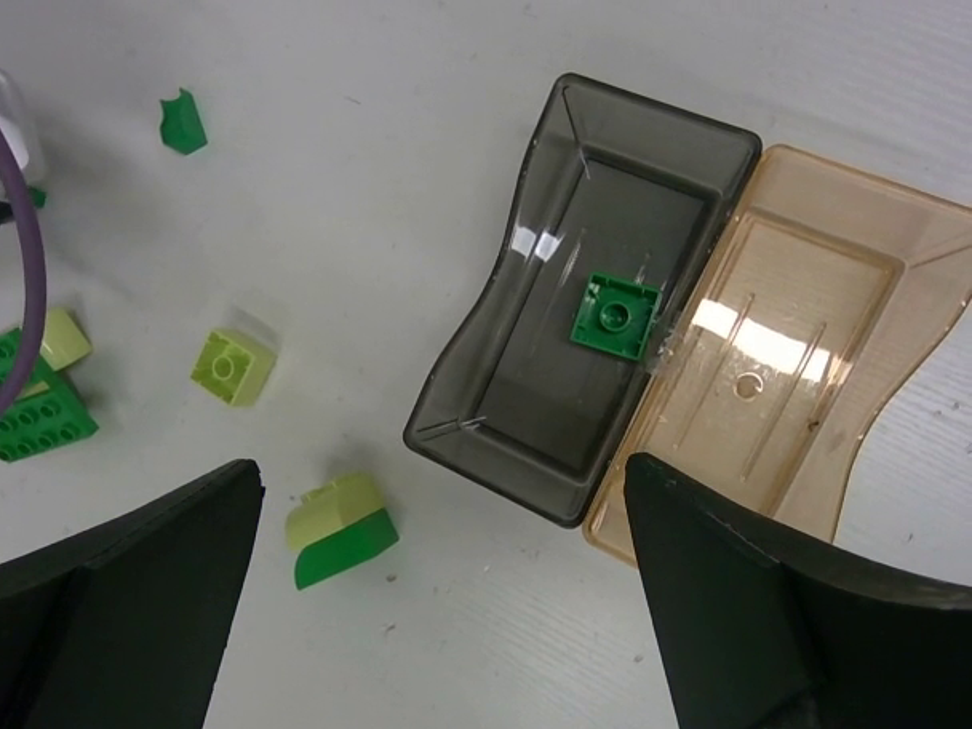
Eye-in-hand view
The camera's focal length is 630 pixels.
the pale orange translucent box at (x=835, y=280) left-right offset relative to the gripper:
right by 16.8 cm
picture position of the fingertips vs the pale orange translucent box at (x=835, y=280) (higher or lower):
lower
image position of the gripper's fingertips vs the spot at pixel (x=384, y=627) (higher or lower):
higher
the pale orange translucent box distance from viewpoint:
27.2 cm
